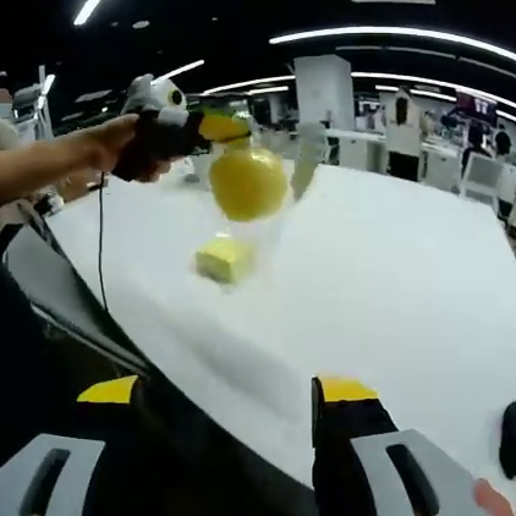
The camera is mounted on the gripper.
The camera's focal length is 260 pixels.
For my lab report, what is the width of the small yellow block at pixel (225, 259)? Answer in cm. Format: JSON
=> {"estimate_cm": 10.2}
